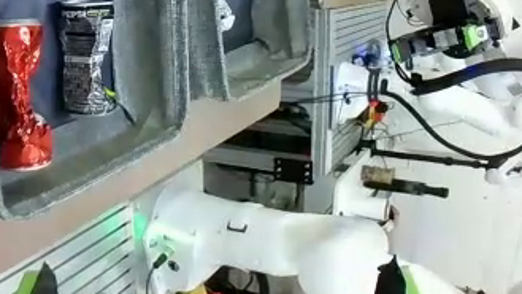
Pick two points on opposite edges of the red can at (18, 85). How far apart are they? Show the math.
Physical size ≈ 12.1 cm
Edges: (13, 22), (26, 169)
Apparent size = √((26 − 13)² + (169 − 22)²) = 148 px
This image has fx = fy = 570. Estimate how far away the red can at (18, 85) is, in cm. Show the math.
Depth = focal length × physical size / apparent size = 570 × 12.1 / 148 = 46.6 cm
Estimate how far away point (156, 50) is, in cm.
63.1
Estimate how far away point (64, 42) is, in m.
0.542
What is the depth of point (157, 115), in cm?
65.0
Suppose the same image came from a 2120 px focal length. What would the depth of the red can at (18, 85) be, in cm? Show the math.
Depth = focal length × physical size / apparent size = 2120 × 12.1 / 148 = 173.3 cm
